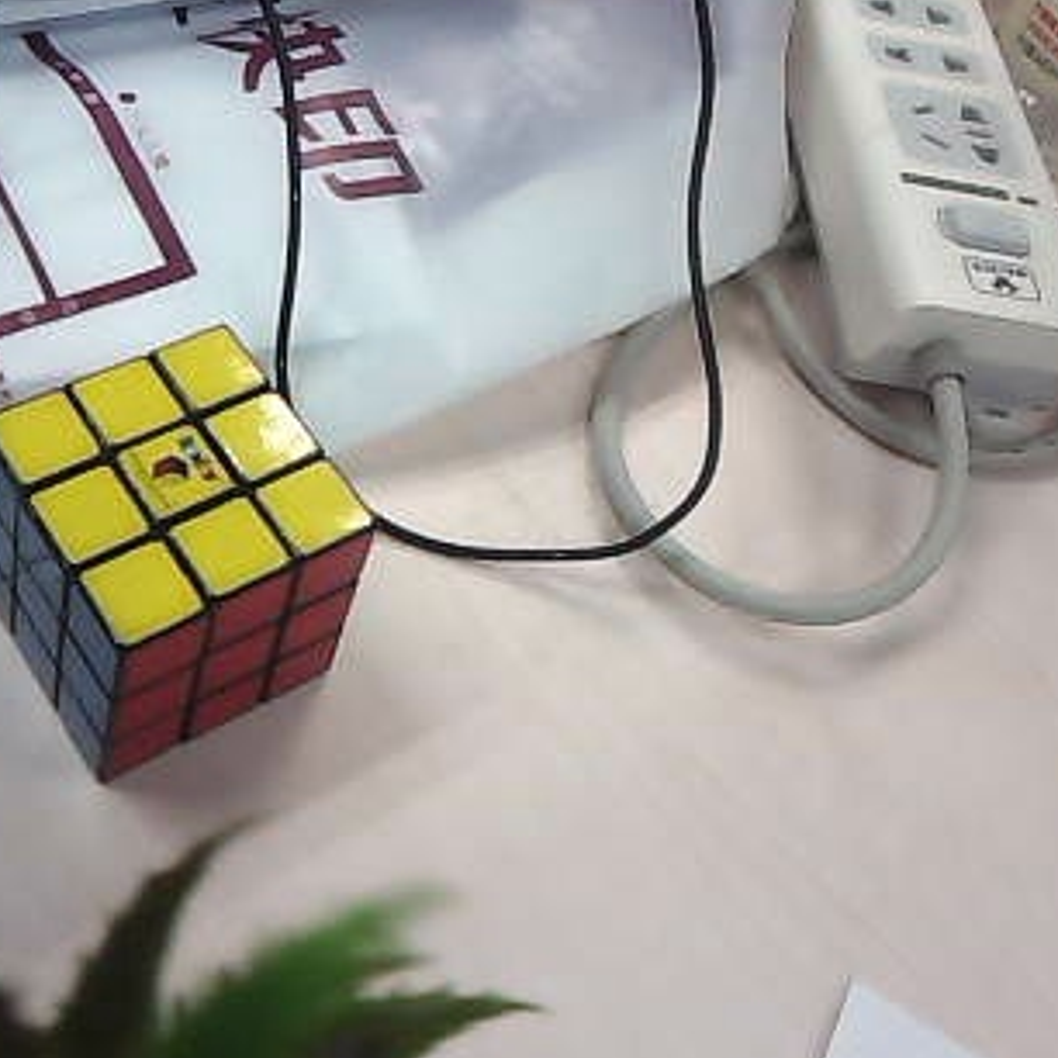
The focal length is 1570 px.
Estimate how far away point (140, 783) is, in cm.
32.0
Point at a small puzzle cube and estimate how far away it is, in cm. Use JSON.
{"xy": [167, 537], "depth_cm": 28.7}
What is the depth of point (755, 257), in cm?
40.5
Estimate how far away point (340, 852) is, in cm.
31.8
